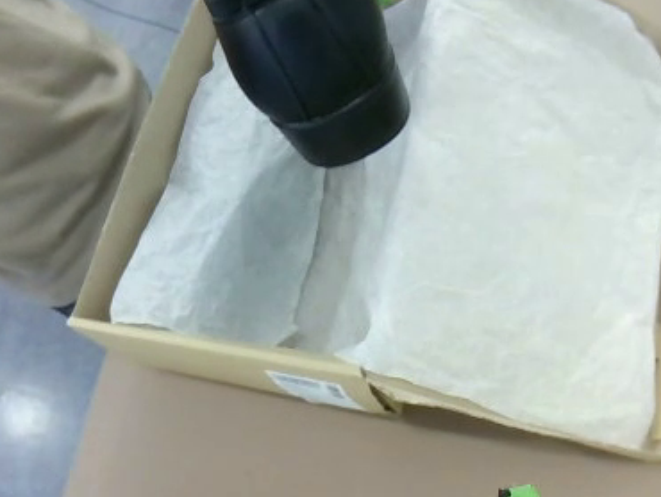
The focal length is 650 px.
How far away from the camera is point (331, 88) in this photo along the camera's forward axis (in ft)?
0.84

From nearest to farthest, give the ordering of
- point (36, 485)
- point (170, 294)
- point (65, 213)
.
1. point (170, 294)
2. point (65, 213)
3. point (36, 485)

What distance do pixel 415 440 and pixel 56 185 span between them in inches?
18.29

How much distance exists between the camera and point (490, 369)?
14.53 inches

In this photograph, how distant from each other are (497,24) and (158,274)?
30.4 cm

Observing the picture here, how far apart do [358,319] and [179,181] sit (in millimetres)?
187

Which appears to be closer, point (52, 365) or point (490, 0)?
point (490, 0)

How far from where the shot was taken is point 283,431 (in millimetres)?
468

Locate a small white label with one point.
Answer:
[306, 387]

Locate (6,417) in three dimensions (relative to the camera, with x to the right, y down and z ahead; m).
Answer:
(-0.960, 0.487, 1.710)

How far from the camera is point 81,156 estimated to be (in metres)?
0.67

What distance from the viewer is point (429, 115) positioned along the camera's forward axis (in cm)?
40.9

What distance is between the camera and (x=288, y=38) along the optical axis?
24.2cm

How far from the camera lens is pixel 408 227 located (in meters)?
0.38

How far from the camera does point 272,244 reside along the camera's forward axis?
1.544 feet

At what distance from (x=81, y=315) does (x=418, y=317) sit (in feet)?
0.76

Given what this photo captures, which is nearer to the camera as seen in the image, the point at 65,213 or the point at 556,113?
the point at 556,113

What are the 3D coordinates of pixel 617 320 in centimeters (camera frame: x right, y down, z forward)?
(19.4, 4.4, 40.8)
